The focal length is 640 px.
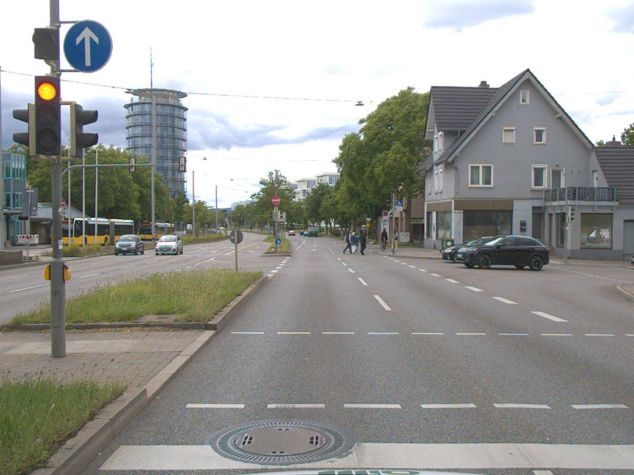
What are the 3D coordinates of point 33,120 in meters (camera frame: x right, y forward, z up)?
(-3.29, 7.52, 1.29)

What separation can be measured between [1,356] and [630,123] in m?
55.1

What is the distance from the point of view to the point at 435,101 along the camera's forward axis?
47878 mm

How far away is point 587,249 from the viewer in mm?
39600

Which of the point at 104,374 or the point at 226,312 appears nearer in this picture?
the point at 104,374

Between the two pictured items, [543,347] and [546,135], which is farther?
[546,135]

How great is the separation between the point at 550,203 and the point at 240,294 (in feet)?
110

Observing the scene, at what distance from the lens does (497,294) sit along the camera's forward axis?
16.4 metres

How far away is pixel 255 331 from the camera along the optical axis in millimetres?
10035

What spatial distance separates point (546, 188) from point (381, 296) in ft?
105

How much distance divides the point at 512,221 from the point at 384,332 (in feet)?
118

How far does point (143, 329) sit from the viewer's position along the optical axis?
9699 mm

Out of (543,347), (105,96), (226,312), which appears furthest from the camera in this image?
(226,312)

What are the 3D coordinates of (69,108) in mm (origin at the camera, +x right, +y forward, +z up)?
(-2900, 7572, 1443)

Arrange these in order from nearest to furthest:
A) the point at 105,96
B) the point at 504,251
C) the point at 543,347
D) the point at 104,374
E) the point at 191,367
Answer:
the point at 104,374, the point at 191,367, the point at 105,96, the point at 543,347, the point at 504,251

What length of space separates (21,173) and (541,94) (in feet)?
165

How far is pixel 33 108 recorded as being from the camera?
24.8 feet

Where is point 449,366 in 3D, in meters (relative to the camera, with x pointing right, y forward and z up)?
(1.57, 7.50, -1.45)

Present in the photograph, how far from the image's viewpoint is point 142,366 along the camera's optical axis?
283 inches

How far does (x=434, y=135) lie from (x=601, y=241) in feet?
52.9

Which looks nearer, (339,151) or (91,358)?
(91,358)

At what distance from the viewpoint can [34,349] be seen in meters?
8.35

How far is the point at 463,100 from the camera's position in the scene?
4799 centimetres
